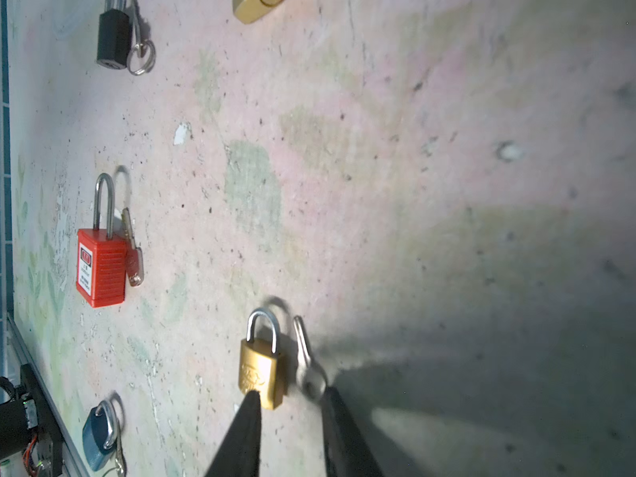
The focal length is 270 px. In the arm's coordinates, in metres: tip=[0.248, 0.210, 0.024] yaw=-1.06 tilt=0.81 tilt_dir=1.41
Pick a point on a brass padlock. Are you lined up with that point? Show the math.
Brass padlock: pixel (262, 368)
Where the gripper would land if lowered straight down: (304, 390)
Gap right in the picture ≈ -0.014 m
Gap up in the picture ≈ 0.007 m
Picture right, in the arm's axes = (cos(yaw), sin(yaw)) = (cos(-1.06), sin(-1.06)) = (0.489, -0.872)
Picture up, in the arm's axes = (-sin(yaw), cos(yaw)) = (0.872, 0.489)
Move = gap right × picture right + gap up × picture up = -0.014 × (0.489, -0.872) + 0.007 × (0.872, 0.489) = (-0.001, 0.016) m
New position = tip + move = (0.248, 0.210) + (-0.001, 0.016) = (0.247, 0.226) m
Distance to move = √((-0.001)² + 0.016²) = 0.016 m
Lined up (within 0.02 m)? 0.016 < 0.02, so yes
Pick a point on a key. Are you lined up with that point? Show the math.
Key: pixel (306, 363)
Where the gripper would land if lowered straight down: (304, 390)
Gap right in the picture ≈ 0.001 m
Gap up in the picture ≈ 0.010 m
Picture right, in the arm's axes = (cos(yaw), sin(yaw)) = (cos(-1.06), sin(-1.06)) = (0.489, -0.872)
Picture up, in the arm's axes = (-sin(yaw), cos(yaw)) = (0.872, 0.489)
Move = gap right × picture right + gap up × picture up = 0.001 × (0.489, -0.872) + 0.010 × (0.872, 0.489) = (0.009, 0.004) m
New position = tip + move = (0.248, 0.210) + (0.009, 0.004) = (0.257, 0.214) m
Distance to move = √(0.009² + 0.004²) = 0.010 m
Lined up (within 0.02 m)? 0.010 < 0.02, so yes
